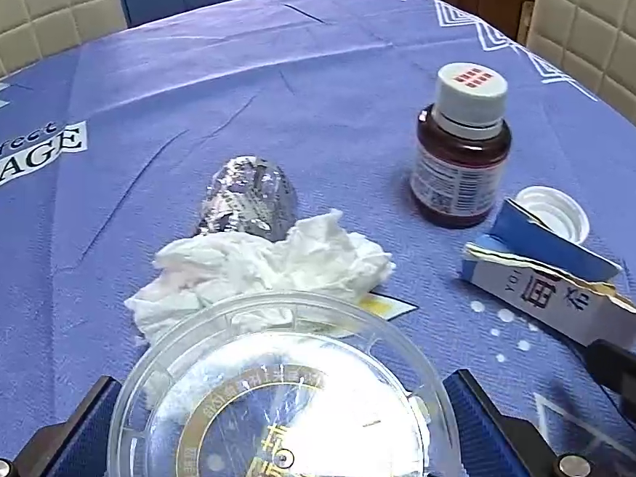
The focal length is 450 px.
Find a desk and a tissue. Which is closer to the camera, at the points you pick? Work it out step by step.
Desk: pixel (8, 285), depth ~ 20.9 cm
Tissue: pixel (262, 272), depth ~ 15.7 cm
Depths: 15.7 < 20.9
Closer: tissue
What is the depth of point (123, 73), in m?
0.354
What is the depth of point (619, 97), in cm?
41.1
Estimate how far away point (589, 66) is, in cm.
43.5
